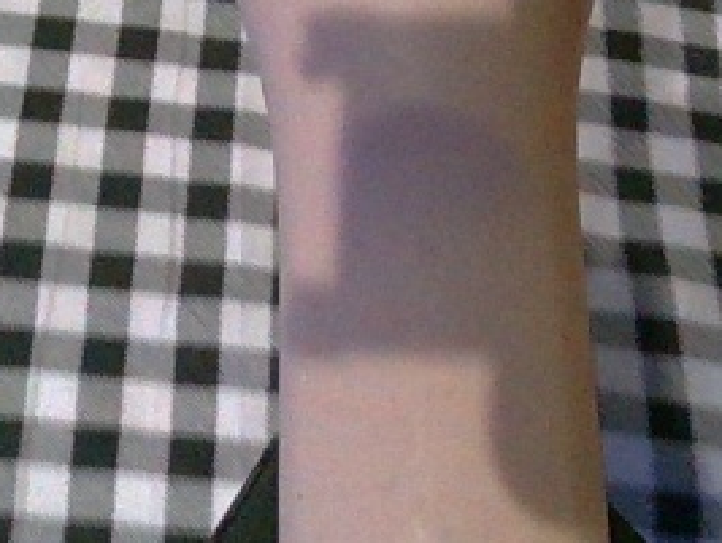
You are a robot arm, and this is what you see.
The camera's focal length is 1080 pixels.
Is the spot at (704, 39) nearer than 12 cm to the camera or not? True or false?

False.

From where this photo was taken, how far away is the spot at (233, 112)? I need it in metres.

It's about 0.270 m away.

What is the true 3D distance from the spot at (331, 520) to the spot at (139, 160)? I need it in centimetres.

It comes to 20.1 cm.

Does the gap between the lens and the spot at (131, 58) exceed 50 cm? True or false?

False.

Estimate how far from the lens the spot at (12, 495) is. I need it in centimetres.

The camera is 23.1 cm from the spot at (12, 495).

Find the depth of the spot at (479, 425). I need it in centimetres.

That's 7.3 cm.

